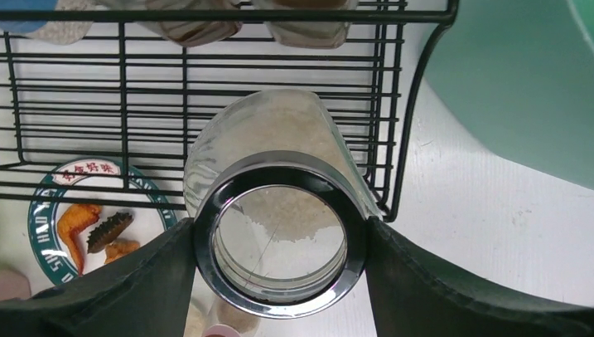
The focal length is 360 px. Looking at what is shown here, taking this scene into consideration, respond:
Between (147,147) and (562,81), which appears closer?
(562,81)

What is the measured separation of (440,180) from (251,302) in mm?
329

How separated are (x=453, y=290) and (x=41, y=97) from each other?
1.648 feet

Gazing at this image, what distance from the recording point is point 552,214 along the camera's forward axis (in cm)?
40.6

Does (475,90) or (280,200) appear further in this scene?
(475,90)

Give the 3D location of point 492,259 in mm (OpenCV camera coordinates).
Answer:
(228, 106, 419)

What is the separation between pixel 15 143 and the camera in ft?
1.44

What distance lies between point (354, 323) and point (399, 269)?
386mm

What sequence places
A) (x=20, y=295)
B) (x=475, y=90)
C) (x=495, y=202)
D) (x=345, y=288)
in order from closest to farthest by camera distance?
1. (x=345, y=288)
2. (x=475, y=90)
3. (x=495, y=202)
4. (x=20, y=295)

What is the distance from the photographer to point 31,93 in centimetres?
42.4

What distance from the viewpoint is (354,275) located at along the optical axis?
13.5cm

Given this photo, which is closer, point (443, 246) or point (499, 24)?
point (499, 24)

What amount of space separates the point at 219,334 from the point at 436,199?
0.920 feet

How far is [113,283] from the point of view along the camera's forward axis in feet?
0.25

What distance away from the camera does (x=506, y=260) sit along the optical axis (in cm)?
41.8

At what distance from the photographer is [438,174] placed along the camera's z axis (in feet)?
1.34

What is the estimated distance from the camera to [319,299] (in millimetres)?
138

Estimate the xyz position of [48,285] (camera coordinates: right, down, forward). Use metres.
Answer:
(-0.339, 0.159, 0.466)

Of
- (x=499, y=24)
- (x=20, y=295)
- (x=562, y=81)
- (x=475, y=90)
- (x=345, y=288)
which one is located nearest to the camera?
(x=345, y=288)

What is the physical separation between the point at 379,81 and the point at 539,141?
179 mm

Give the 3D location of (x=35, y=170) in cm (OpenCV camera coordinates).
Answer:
(-33.3, 0.3, 43.9)

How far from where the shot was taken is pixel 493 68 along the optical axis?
239 mm

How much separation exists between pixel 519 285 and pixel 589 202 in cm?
11.8
